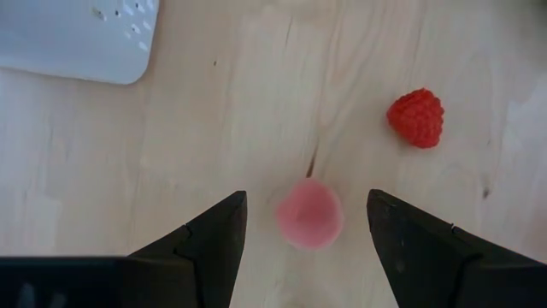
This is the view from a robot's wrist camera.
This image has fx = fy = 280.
Which is nearer to bumping into the bottom border of the picture: the pink ball or the red raspberry?
[A] the pink ball
[B] the red raspberry
Answer: A
Project the centers of the pink ball and the red raspberry onto the image's horizontal axis. Which end of the resulting interval, right or left, comes from the pink ball?
[A] right
[B] left
Answer: B
Is less or more of the red raspberry found on the photo's left half than on its right half?
[A] more
[B] less
Answer: B
